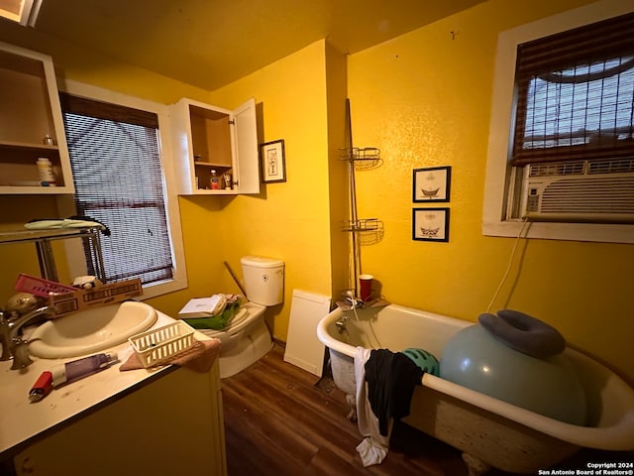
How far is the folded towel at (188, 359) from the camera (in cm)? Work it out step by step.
Endpoints: (119, 369), (218, 353)
Real size ~ 38.2 cm
Apparent size = sqrt((218 - 119)**2 + (369 - 353)**2) = 100 px
Focal length ~ 250 px
Depth = focal length * real size / apparent size = 250 * 38.2 / 100 = 95.5 cm
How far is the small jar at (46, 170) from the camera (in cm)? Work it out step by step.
Endpoints: (43, 157), (49, 186)
Real size ~ 17.4 cm
Apparent size = sqrt((49 - 43)**2 + (186 - 157)**2) = 30 px
Depth = focal length * real size / apparent size = 250 * 17.4 / 30 = 145.0 cm
